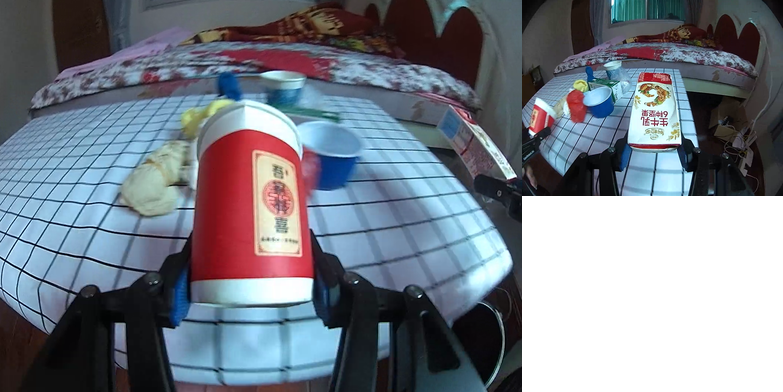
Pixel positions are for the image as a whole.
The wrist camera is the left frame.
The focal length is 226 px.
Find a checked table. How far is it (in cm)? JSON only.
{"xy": [72, 206], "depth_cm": 22.0}
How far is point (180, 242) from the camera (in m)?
0.19
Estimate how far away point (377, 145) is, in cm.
33.1
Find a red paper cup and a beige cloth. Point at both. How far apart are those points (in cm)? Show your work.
Red paper cup: pixel (250, 206), depth ≈ 6.9 cm
Beige cloth: pixel (156, 180), depth ≈ 22.4 cm
Difference across the image ≈ 9.9 cm
Depth difference = 22.4 − 6.9 = 15.5 cm
Distance = √(difference across the image² + depth difference²) = √(9.9² + 15.5²) = 18.4 cm
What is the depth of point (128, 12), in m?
1.45
